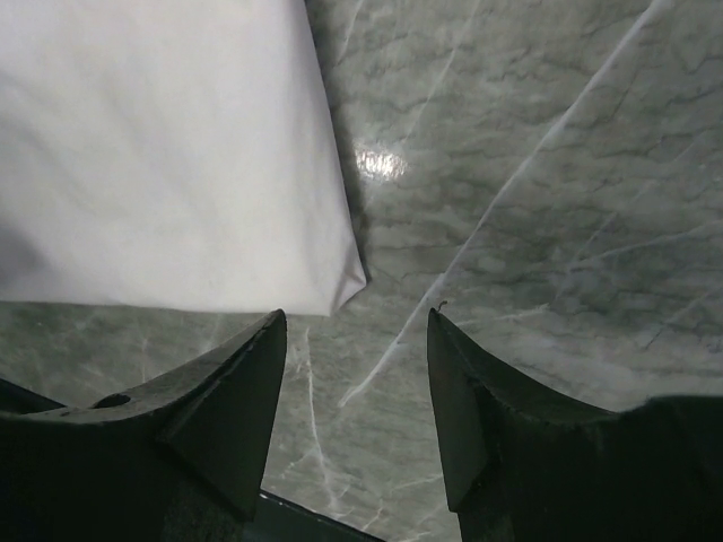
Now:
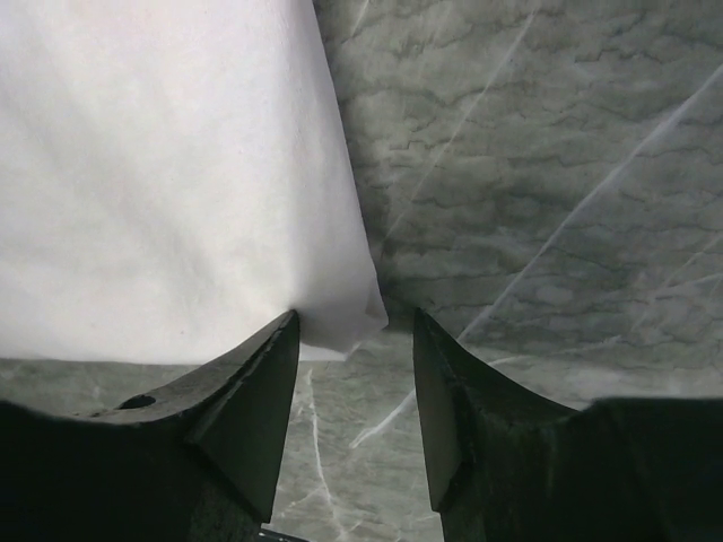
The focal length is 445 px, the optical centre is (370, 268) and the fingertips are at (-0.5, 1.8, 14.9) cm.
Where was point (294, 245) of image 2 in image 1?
[294, 213]
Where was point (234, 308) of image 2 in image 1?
[250, 265]
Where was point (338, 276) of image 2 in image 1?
[325, 240]
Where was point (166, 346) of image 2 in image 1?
[199, 295]
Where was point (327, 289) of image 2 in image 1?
[317, 251]
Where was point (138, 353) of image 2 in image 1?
[179, 300]
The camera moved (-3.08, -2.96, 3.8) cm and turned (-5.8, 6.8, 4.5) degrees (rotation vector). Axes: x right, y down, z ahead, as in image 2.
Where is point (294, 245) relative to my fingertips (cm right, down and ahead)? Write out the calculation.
Match in image 1: (294, 213)
Lens distortion: small
Corrected for the turn = (294, 213) rotated by (5.8, -6.8, -4.5) degrees = (230, 173)
Parallax in y = 173 - 245 = -72 px
Pixels from centre = 173 - 268 = -95 px
Depth = (focal length * move down - pixels from centre * move ahead) / parallax = (445 * (-2.96) - (-95) * 3.8) / (-72) = (-1317.2 - (-361)) / (-72) = -956.2 / (-72) = 13.3 cm
Right of the camera = (x - centre x) * depth / focal length = (294 - 370) * 13.3 / 445 = -2.3 cm
Down from the camera = (y - centre y) * depth / focal length = (245 - 268) * 13.3 / 445 = -0.7 cm
From the fingertips = (right, down, depth) - fingertips = (-2.3, -0.7, 13.3) - (-0.5, 1.8, 14.9) = (-1.8, -2.5, -1.6) cm
Would the fingertips close on that exact spot? no
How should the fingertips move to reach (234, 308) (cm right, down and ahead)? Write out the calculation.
Match in image 1: (250, 265)
Lens distortion: small
Corrected for the turn = (250, 265) rotated by (5.8, -6.8, -4.5) degrees = (189, 231)
Parallax in y = 231 - 308 = -77 px
Pixels from centre = 231 - 268 = -37 px
Depth = (focal length * move down - pixels from centre * move ahead) / parallax = (445 * (-2.96) - (-37) * 3.8) / (-77) = (-1317.2 - (-140.6)) / (-77) = -1176.6 / (-77) = 15.3 cm
Right of the camera = (x - centre x) * depth / focal length = (234 - 370) * 15.3 / 445 = -4.7 cm
Down from the camera = (y - centre y) * depth / focal length = (308 - 268) * 15.3 / 445 = 1.4 cm
From the fingertips = (right, down, depth) - fingertips = (-4.7, 1.4, 15.3) - (-0.5, 1.8, 14.9) = (-4.2, -0.4, 0.4) cm
Would the fingertips close on that exact spot? maybe
